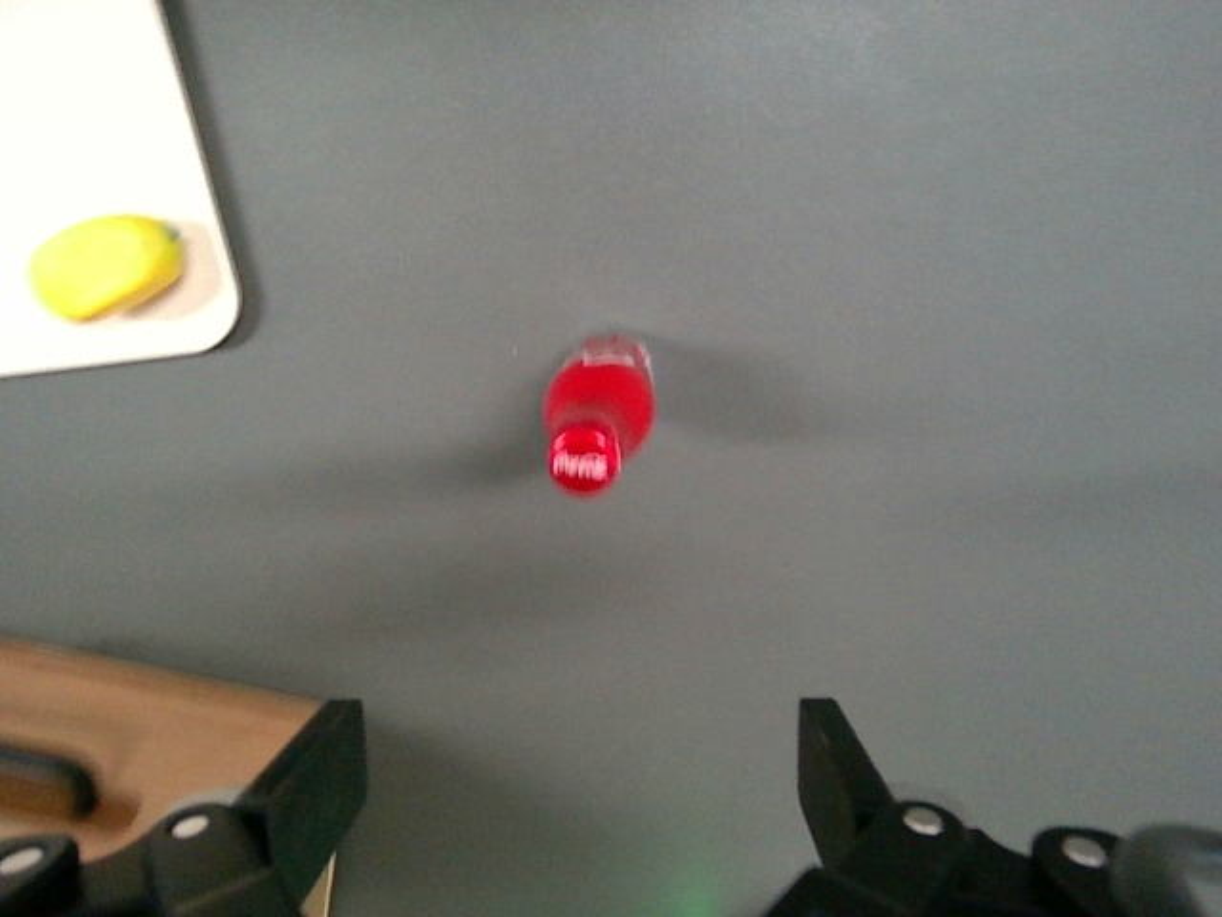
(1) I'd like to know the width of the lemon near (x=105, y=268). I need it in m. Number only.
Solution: 0.050
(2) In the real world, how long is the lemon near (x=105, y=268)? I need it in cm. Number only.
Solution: 8.3
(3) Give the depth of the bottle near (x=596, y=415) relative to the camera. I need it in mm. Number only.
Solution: 290
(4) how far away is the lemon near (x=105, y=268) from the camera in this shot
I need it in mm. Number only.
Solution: 393
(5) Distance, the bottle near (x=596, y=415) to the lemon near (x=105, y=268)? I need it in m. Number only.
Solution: 0.300
